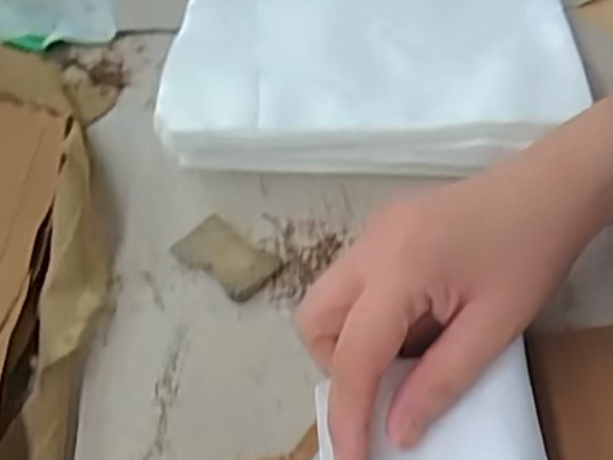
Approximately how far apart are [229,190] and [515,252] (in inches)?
6.77

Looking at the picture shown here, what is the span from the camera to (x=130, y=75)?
1.554 feet

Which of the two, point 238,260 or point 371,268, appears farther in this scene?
point 238,260

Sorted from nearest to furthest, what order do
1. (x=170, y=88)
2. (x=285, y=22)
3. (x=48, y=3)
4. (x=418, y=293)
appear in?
1. (x=418, y=293)
2. (x=170, y=88)
3. (x=285, y=22)
4. (x=48, y=3)

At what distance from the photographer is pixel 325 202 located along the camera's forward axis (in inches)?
15.51

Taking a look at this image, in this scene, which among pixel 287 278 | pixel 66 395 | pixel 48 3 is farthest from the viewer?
pixel 48 3

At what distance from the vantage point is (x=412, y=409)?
28.5 cm

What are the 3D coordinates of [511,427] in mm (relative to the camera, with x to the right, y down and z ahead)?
(74, 71, 272)

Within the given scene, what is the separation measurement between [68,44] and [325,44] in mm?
160

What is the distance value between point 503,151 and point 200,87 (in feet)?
0.508

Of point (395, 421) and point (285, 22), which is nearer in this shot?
point (395, 421)

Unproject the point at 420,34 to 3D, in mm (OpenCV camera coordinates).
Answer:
(64, -108, 428)

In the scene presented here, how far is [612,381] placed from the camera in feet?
1.040

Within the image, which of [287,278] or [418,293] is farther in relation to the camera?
[287,278]

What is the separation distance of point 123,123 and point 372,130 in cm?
14.3

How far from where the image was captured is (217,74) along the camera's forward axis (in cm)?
41.0

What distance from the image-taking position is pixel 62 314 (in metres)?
0.340

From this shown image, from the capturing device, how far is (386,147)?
387 mm

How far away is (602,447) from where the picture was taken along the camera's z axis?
1.001ft

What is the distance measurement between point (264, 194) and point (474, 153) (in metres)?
0.108

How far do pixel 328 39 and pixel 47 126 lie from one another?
0.153 metres

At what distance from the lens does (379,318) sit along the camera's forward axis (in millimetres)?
278

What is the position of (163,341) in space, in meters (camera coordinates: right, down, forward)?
(-0.060, 0.048, 0.342)
